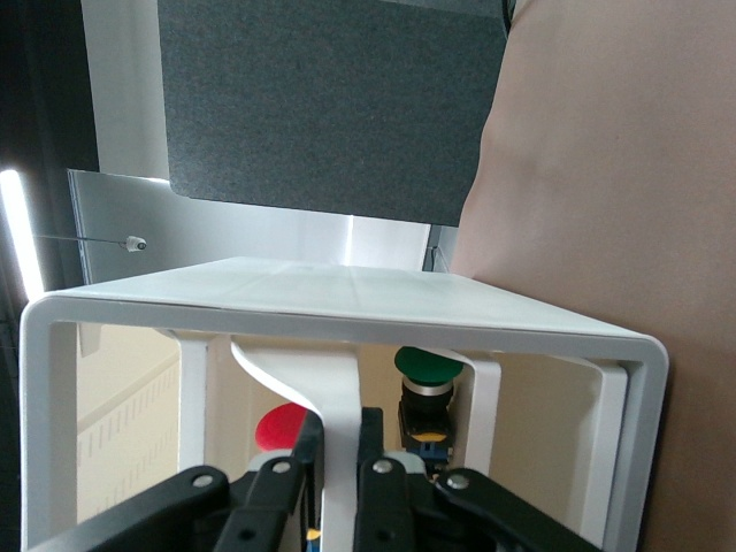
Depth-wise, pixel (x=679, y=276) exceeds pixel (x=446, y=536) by 4 inches.
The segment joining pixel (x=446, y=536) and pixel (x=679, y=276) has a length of 7 inches.
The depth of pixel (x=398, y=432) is 11 inches.
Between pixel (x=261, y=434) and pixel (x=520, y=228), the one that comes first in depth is pixel (x=261, y=434).
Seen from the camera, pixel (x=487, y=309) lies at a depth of 10 inches.
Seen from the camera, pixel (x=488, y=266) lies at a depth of 20 inches.
